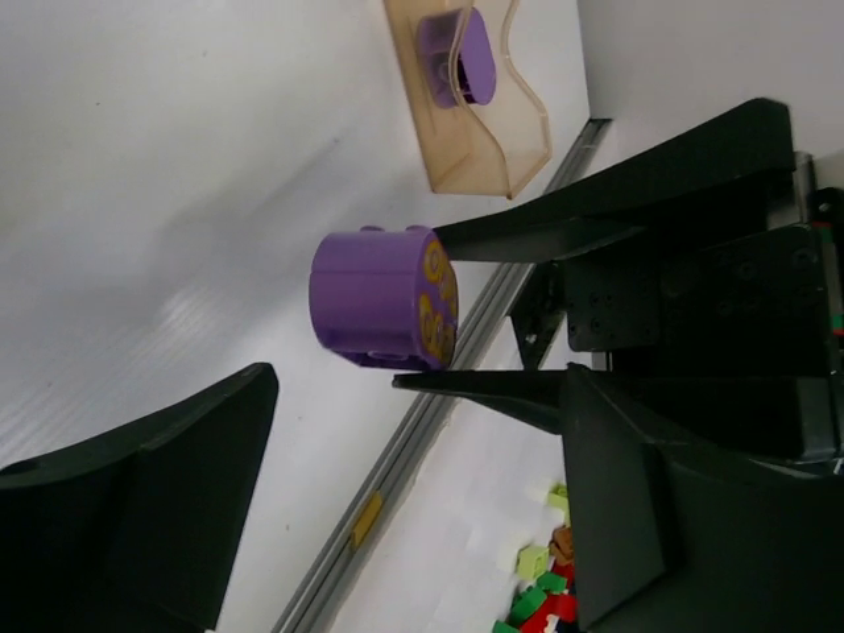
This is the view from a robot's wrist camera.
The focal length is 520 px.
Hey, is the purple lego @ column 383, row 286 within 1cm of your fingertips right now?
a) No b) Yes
a
